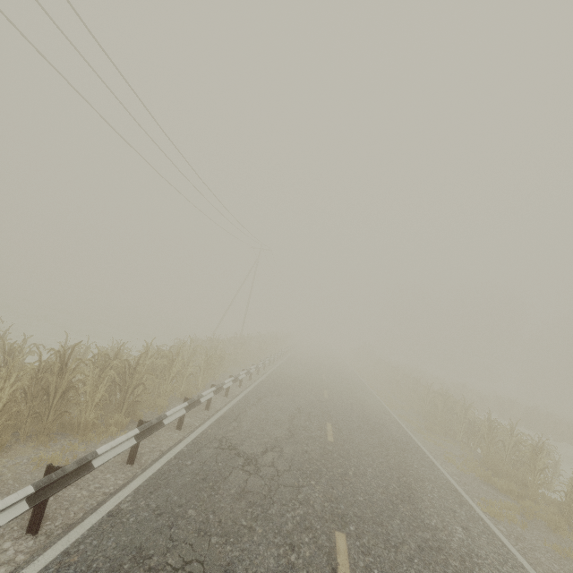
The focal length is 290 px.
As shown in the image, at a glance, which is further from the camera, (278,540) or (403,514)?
(403,514)

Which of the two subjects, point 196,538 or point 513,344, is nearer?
point 196,538

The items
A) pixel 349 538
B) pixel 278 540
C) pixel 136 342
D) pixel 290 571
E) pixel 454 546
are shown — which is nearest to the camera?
pixel 290 571

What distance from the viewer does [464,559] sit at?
197 inches

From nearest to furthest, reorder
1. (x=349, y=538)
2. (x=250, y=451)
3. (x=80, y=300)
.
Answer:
(x=349, y=538) < (x=250, y=451) < (x=80, y=300)

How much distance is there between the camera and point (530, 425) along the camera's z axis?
72.4 feet

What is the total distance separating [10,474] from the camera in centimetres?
482

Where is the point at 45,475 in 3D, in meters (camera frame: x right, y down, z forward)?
(-3.28, 2.58, 3.90)

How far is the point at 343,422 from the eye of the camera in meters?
11.2

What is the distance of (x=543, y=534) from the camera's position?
6945 millimetres

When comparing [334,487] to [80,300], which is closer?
[334,487]

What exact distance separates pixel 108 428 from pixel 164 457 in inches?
74.7

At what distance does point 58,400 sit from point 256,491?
180 inches

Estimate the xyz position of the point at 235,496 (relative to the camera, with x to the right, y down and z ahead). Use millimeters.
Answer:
(-922, 3827, 5223)

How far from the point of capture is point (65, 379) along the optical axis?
20.2 ft

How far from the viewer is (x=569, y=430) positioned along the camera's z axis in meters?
20.4

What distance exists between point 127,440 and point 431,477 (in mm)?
8074
